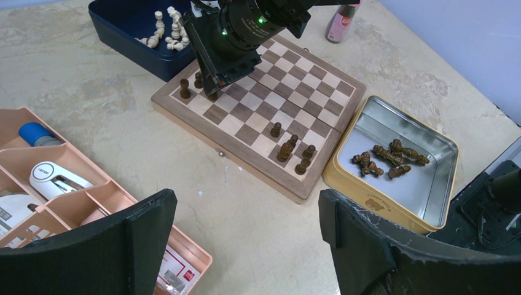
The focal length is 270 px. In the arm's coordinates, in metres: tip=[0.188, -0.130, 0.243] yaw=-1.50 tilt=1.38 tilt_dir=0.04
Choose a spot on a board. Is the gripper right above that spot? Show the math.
Board: pixel (297, 92)
Where the gripper would land: (224, 259)
Gap right in the image ~ 0.107 m
Gap up in the image ~ 0.282 m
Image right, in the arm's axes = (cos(yaw), sin(yaw)) = (cos(-1.50), sin(-1.50)) = (0.071, -0.997)
Image up, in the arm's axes = (-sin(yaw), cos(yaw)) = (0.997, 0.071)
Move = gap right * image right + gap up * image up = 0.107 * (0.071, -0.997) + 0.282 * (0.997, 0.071) = (0.289, -0.087) m
Target = tip + move = (0.188, -0.130) + (0.289, -0.087) = (0.477, -0.217) m
Length of the move = sqrt(0.289**2 + (-0.087)**2) = 0.302 m
Lined up (within 0.02 m)? 0.302 >= 0.02, so no
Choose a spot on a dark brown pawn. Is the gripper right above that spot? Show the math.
Dark brown pawn: pixel (185, 91)
Where the gripper would land: (224, 259)
Gap right in the image ~ -0.082 m
Gap up in the image ~ 0.236 m
Image right, in the arm's axes = (cos(yaw), sin(yaw)) = (cos(-1.50), sin(-1.50)) = (0.071, -0.997)
Image up, in the arm's axes = (-sin(yaw), cos(yaw)) = (0.997, 0.071)
Move = gap right * image right + gap up * image up = -0.082 * (0.071, -0.997) + 0.236 * (0.997, 0.071) = (0.229, 0.099) m
Target = tip + move = (0.188, -0.130) + (0.229, 0.099) = (0.417, -0.031) m
Length of the move = sqrt(0.229**2 + 0.099**2) = 0.249 m
Lined up (within 0.02 m)? 0.249 >= 0.02, so no
